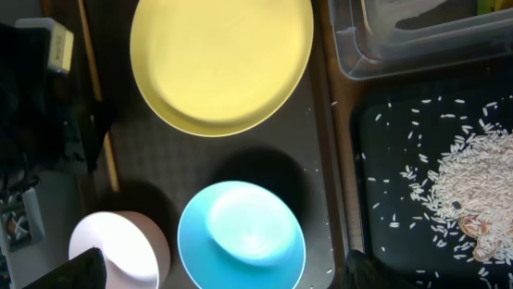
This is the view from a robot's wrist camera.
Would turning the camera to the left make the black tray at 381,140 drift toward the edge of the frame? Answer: yes
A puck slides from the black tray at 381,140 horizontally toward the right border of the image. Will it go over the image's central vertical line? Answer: no
